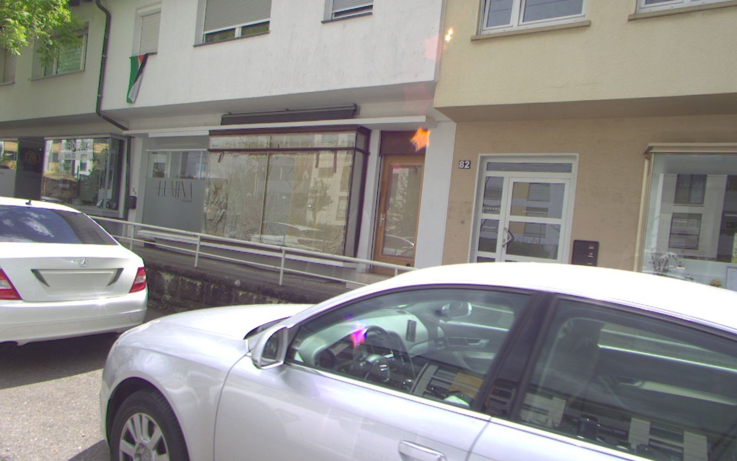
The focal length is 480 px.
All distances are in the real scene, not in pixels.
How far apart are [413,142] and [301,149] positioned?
235 cm

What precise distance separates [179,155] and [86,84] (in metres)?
3.22

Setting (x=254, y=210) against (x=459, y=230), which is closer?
(x=459, y=230)

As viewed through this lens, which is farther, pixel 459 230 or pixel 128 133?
pixel 128 133

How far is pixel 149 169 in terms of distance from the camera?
543 inches

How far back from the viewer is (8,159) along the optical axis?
64.9 feet

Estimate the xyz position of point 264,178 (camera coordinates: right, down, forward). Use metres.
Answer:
(-2.26, -1.10, 10.50)

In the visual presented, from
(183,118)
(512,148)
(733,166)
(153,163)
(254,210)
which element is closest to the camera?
(733,166)

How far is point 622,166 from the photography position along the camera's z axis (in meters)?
7.15

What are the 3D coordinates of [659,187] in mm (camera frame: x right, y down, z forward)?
(4139, -584, 6813)

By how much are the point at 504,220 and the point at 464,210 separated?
69cm

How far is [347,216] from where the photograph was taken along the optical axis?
30.4 feet

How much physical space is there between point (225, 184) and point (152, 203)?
8.90 feet

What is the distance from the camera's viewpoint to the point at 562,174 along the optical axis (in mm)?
7776

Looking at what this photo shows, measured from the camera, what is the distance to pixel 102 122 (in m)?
14.3

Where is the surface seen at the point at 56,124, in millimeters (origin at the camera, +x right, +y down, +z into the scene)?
(-10030, -3275, 15549)

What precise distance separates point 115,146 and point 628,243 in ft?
47.7

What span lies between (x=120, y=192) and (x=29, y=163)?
5.79m

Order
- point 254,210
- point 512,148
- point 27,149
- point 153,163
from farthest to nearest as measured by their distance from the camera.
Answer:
point 27,149 → point 153,163 → point 254,210 → point 512,148

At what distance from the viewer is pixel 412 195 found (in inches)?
367

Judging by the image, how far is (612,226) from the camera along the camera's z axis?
283 inches

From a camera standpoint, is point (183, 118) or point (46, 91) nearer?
point (183, 118)

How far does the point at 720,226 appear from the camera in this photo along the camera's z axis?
40.2 ft
